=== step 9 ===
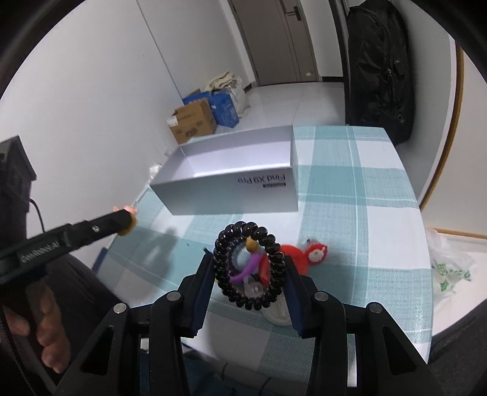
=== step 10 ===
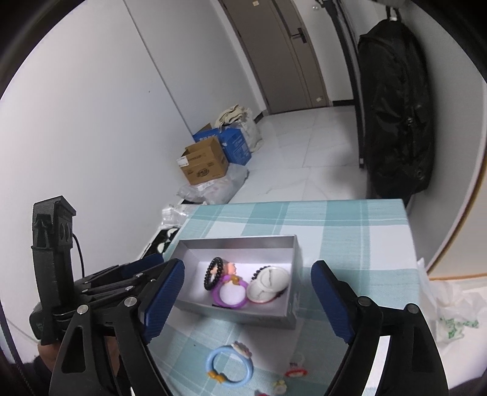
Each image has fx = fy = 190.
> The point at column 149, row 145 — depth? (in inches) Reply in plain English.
Around 38.6 inches.
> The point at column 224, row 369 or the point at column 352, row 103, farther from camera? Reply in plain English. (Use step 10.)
The farther one is the point at column 352, row 103.
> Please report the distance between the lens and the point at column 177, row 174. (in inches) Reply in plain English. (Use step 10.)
I'd estimate 47.0 inches.
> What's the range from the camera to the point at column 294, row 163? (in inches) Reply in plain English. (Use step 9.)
Its depth is about 7.4 inches.
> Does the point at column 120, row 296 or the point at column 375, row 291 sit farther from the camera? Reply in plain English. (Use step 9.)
The more distant is the point at column 120, row 296.
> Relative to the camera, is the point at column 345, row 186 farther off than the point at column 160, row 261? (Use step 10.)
Yes.
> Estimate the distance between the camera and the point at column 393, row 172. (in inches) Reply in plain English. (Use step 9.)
7.7 inches from the camera.
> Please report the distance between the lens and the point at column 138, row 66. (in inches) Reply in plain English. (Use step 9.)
Looks like 29.6 inches.
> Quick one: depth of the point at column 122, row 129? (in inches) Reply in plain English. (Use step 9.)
I'd say 31.7 inches.
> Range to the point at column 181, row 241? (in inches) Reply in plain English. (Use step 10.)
11.0 inches from the camera.
